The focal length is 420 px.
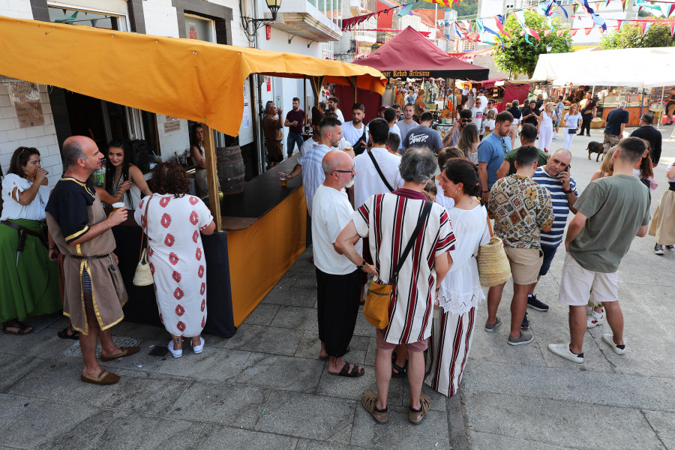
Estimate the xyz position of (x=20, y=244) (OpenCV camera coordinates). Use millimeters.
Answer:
(-2847, 172, 3760)

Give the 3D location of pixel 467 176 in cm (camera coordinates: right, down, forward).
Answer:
(87, -32, 280)

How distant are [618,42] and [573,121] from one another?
2217cm

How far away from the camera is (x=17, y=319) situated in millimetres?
3988

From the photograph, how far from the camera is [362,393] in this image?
3.26 m

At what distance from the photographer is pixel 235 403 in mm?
3139

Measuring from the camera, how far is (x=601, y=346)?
3945 millimetres

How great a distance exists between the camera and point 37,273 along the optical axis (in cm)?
392

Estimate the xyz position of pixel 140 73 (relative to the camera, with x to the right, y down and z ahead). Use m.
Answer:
(-1.46, -1.12, 3.10)

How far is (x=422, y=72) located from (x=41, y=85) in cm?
762

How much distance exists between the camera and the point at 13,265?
3.75m

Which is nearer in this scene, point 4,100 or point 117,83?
point 117,83

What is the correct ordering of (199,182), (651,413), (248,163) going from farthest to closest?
(248,163) > (199,182) > (651,413)

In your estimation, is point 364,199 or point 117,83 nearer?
point 117,83

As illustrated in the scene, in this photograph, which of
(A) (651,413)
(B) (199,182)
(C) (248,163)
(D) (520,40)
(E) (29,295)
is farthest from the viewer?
(D) (520,40)

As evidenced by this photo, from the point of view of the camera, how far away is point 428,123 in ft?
24.3

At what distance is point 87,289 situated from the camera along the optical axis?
3.19 m

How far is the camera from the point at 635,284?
521cm

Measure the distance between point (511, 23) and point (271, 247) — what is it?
32372 mm

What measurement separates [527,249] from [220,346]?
9.49 ft

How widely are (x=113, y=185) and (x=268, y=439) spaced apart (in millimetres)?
2965

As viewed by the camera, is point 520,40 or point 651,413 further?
point 520,40

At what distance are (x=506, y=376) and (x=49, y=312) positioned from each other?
4305 millimetres
